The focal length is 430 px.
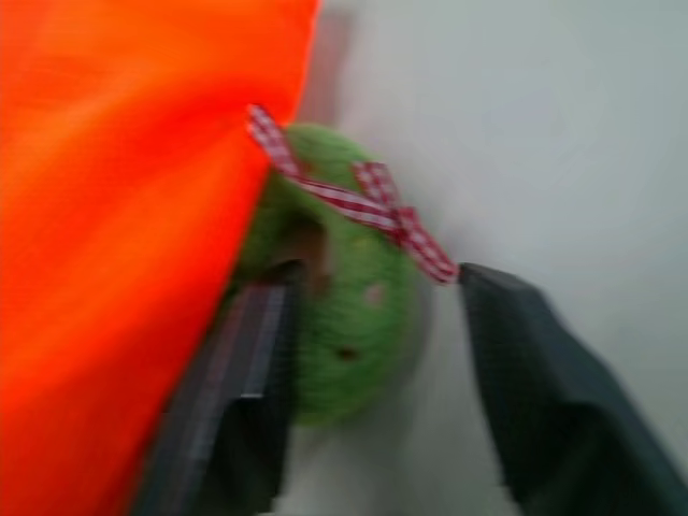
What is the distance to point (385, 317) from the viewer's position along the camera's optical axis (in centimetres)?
9.7

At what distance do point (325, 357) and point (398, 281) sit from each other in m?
0.024

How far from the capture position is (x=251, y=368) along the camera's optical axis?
64 millimetres

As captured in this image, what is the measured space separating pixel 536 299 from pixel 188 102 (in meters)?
0.088

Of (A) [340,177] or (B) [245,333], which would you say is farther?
(A) [340,177]

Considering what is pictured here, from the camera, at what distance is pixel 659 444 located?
0.060m

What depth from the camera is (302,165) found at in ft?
0.339

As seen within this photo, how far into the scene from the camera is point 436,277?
3.96 inches

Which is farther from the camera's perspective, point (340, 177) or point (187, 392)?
point (340, 177)

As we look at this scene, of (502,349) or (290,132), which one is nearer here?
(502,349)

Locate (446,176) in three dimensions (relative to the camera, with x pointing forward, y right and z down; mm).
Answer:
(121, 31, -23)

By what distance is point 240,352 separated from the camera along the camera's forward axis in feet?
0.217

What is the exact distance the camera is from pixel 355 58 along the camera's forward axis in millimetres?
153

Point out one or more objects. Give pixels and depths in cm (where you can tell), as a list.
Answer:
- pouch [108,215]
- green tassel [344,323]: 9.6 cm

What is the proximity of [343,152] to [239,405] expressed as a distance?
6.6cm

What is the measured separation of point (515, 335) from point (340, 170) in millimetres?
55

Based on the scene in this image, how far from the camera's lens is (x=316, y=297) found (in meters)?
0.099

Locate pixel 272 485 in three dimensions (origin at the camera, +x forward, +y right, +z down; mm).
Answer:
(72, -11, 39)
